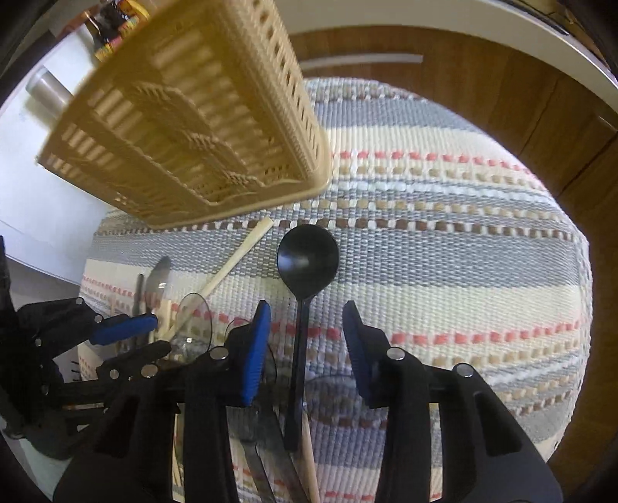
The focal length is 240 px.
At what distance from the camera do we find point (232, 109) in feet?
0.287

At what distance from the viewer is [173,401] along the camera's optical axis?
62 millimetres

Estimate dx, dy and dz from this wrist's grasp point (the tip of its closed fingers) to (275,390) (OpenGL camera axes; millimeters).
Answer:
(-22, -53, -5)

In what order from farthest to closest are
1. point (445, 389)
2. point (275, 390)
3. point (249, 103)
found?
point (275, 390) > point (249, 103) > point (445, 389)

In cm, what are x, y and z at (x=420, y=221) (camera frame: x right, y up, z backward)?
(7.2, 1.9, -13.8)

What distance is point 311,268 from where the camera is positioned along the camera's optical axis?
0.138 meters

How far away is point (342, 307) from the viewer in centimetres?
13.8

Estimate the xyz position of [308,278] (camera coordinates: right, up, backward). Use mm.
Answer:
(0, -15, -137)

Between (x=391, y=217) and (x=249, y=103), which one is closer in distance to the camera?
(x=249, y=103)

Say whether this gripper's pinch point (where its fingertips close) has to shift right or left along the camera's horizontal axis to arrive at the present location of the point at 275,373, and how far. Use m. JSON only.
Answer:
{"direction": "left", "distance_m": 0.022}

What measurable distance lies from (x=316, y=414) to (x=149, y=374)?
0.342 ft

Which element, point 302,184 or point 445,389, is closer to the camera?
point 445,389

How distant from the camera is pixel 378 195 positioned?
5.94 inches

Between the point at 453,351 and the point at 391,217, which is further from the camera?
the point at 391,217

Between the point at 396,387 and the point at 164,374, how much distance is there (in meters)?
0.080

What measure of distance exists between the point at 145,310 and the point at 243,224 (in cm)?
12.8

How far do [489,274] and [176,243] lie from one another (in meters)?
0.244

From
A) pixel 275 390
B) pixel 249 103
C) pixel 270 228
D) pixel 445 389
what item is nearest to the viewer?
pixel 445 389

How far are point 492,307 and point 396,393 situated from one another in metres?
0.101

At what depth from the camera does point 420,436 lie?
41mm

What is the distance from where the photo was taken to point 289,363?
0.449ft

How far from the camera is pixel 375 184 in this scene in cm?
15.3

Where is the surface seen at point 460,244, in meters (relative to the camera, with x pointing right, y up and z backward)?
(0.096, 0.005, -0.128)

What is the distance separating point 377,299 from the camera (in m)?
0.134

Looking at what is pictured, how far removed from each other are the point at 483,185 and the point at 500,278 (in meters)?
0.067

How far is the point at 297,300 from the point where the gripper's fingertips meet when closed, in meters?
0.013

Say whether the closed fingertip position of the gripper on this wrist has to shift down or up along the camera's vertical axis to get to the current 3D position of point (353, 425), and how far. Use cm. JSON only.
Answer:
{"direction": "down", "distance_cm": 6.9}
